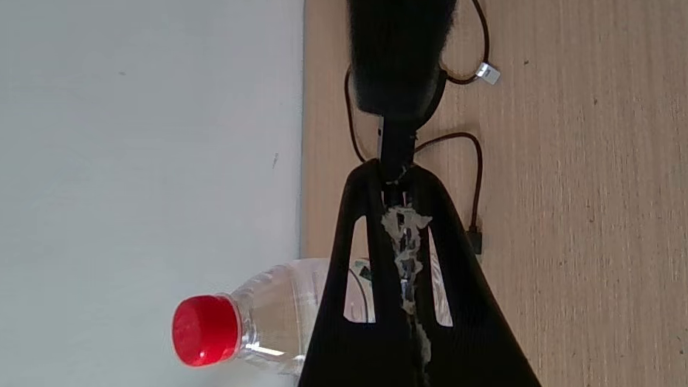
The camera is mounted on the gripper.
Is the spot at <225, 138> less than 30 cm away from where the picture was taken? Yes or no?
No.

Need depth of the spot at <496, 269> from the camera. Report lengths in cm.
36.4

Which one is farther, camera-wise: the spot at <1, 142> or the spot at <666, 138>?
spot at <1, 142>

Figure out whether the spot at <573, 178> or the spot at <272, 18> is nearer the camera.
spot at <573, 178>

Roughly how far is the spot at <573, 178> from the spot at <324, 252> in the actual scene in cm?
26.6

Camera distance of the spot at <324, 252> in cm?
51.0

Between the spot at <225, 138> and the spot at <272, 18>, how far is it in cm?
15.5

